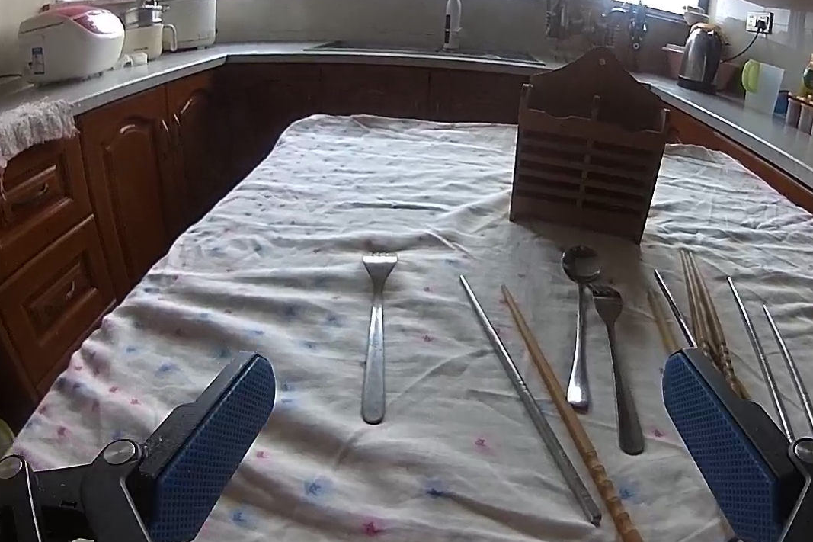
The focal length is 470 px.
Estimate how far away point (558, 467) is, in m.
0.216
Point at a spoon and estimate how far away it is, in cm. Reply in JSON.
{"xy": [579, 262], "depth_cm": 39.7}
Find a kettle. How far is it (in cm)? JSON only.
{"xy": [702, 56], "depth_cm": 142.9}
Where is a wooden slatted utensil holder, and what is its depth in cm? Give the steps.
Pixel: (592, 128)
Edges: (518, 126), (663, 153)
Span in the image = √((663 - 518)² + (153 - 126)²) = 147 px
True span ≈ 14.6 cm
Depth = focal length × true span / span in the image = 470 × 14.6 / 147 = 46.7 cm
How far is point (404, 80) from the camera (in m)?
1.440
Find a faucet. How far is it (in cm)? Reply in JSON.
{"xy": [452, 4], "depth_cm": 173.2}
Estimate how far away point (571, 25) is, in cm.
170.8
